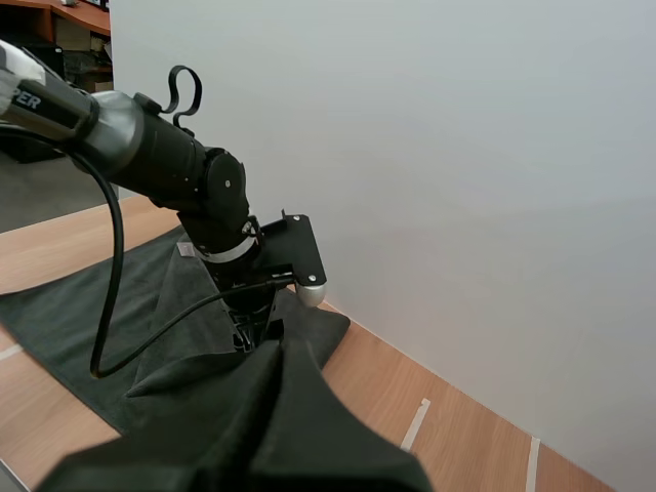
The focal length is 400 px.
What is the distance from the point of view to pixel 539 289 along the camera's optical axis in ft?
1.67

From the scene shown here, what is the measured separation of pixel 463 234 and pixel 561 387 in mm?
254

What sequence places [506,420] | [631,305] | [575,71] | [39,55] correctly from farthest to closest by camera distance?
[39,55]
[506,420]
[631,305]
[575,71]

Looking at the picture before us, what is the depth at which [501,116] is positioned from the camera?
1.484 feet

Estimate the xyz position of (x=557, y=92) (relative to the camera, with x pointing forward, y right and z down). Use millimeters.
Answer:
(417, 238, -166)

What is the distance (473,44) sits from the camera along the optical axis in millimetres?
438

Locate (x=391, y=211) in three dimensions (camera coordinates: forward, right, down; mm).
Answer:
(572, 84, -54)

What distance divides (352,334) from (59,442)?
1.334ft

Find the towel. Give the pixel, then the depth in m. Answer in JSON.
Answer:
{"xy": [51, 312], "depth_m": 0.517}

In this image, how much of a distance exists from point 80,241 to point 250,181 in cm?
29.2

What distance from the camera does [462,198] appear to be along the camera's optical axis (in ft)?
1.68

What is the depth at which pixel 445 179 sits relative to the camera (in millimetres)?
514

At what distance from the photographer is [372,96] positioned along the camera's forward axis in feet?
1.70

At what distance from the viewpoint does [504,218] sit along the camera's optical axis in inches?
19.52

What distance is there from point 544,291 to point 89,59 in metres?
2.56

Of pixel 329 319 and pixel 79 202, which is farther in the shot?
pixel 79 202

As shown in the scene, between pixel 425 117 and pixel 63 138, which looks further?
pixel 425 117

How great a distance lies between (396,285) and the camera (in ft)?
2.03
